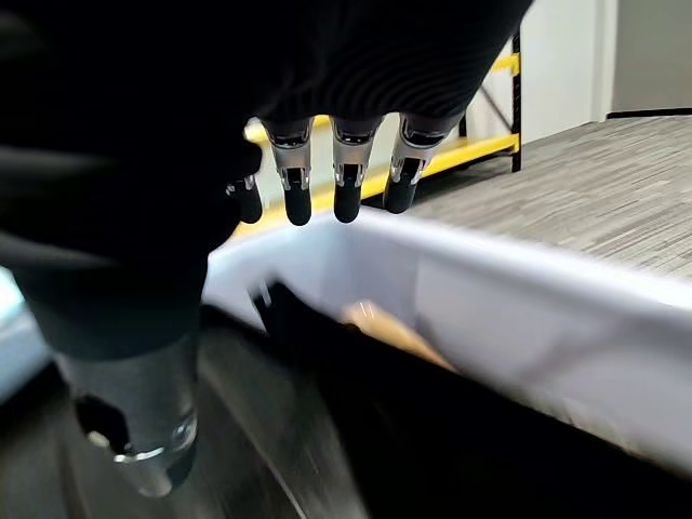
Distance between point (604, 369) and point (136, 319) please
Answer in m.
0.253 meters
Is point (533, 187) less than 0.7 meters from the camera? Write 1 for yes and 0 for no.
0
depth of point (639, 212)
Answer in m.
1.188 meters
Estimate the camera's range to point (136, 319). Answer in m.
0.067 meters
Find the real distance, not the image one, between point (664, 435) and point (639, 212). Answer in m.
1.375 meters
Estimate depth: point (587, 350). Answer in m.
0.213 meters
